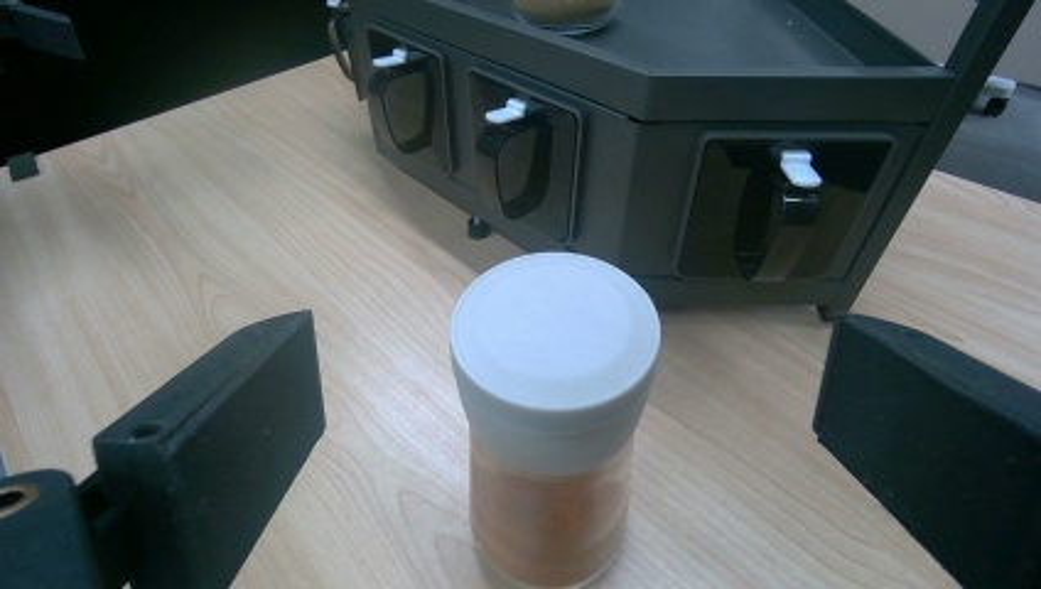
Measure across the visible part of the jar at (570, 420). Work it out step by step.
True size ≈ 5.1 cm
Edges: (470, 420), (639, 420)
Apparent size = 639 - 470 = 169 px
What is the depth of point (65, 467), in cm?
29.3
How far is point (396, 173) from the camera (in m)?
0.497
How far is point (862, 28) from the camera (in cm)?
30.3
